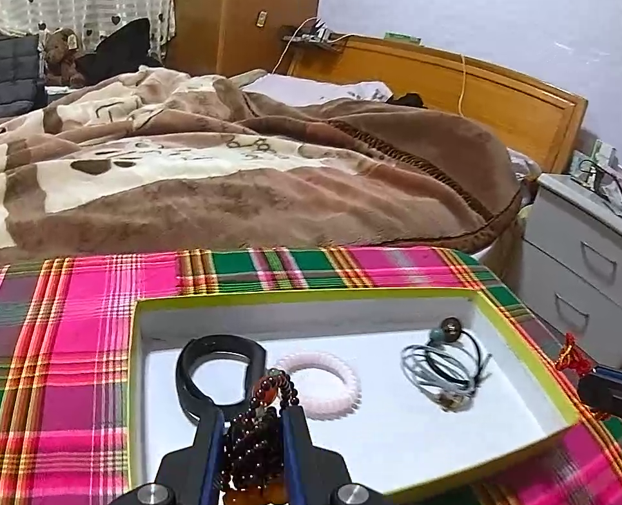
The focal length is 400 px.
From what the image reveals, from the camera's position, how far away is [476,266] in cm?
45.4

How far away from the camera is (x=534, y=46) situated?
3.613 ft

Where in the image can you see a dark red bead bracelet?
(252,445)

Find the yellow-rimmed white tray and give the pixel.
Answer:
(505, 445)

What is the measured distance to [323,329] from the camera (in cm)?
29.1

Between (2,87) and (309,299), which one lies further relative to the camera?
(2,87)

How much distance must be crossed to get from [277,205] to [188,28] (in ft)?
6.297

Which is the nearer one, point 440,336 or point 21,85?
point 440,336

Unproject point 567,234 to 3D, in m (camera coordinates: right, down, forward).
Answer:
(0.603, -0.067, 0.788)

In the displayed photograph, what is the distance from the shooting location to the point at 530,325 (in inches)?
14.43

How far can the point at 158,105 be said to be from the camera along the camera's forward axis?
107.4 centimetres

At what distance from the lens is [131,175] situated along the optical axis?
638 millimetres

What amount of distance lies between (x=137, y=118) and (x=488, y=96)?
1.142 metres

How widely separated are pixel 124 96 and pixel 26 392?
1186 millimetres

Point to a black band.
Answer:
(217, 364)

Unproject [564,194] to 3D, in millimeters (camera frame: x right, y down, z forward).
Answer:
(586, -156, 774)

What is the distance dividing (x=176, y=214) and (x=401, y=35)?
1484 mm

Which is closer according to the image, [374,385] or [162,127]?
[374,385]

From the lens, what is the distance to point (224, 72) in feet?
5.972

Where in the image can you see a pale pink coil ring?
[327,381]

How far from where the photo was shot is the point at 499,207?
0.817 metres
